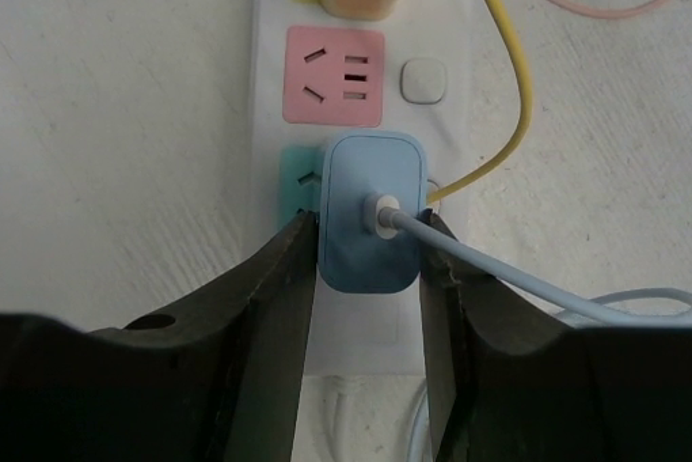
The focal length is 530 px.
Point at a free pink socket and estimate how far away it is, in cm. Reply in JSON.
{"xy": [334, 65], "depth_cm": 18.1}
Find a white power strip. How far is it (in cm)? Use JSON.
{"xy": [365, 333], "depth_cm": 18.1}
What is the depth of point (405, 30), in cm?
18.7
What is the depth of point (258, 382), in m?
0.086
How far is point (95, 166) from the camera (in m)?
0.198
